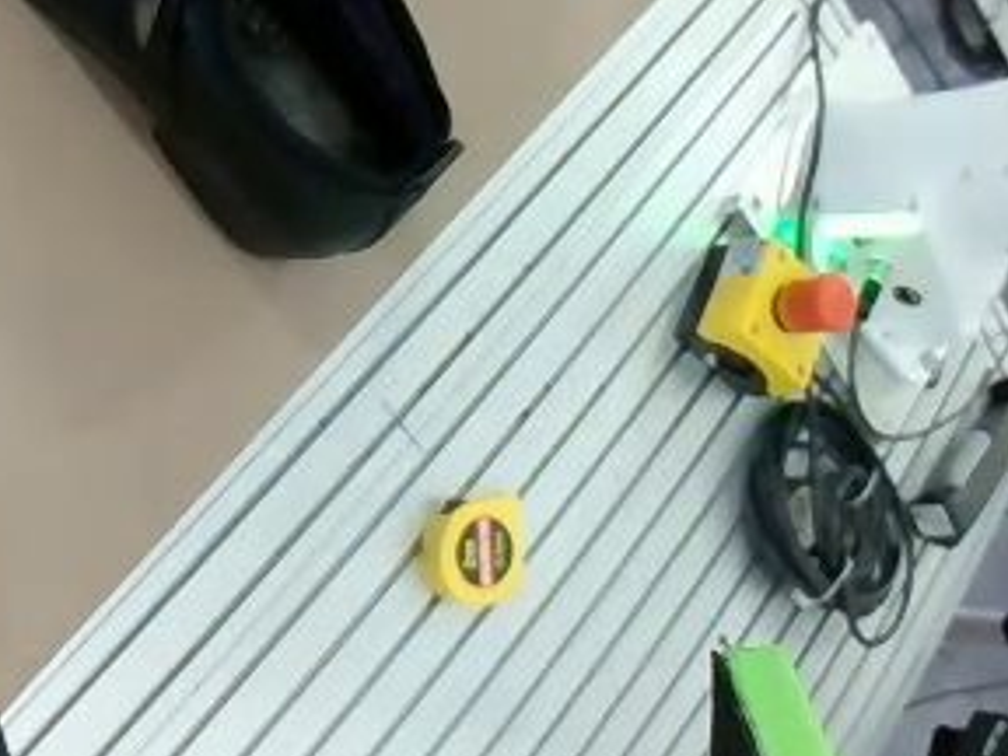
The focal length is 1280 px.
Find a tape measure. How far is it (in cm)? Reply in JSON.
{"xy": [474, 547], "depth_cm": 69.7}
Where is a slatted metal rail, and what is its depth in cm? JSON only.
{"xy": [414, 687], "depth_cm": 69.3}
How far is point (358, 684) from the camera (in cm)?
67.3
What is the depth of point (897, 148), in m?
0.813
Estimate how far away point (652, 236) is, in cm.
80.7
